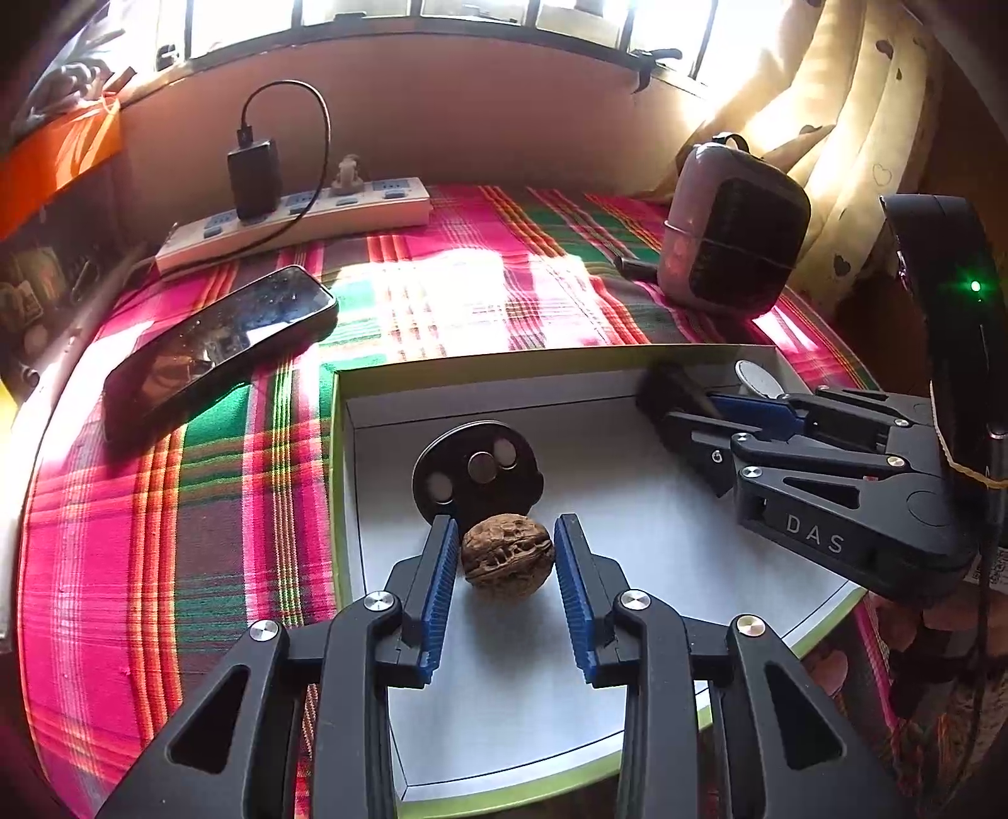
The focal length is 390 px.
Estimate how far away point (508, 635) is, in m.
0.12
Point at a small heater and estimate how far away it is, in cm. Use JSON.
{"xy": [731, 230], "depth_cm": 20.6}
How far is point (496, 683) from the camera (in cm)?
10.7
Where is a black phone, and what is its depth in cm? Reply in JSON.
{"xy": [219, 343], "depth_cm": 16.9}
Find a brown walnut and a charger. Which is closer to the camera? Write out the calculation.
Brown walnut: pixel (508, 557), depth ≈ 11.1 cm
Charger: pixel (296, 217), depth ≈ 24.8 cm
Comparison: 11.1 < 24.8
Closer: brown walnut
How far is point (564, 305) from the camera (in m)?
0.24
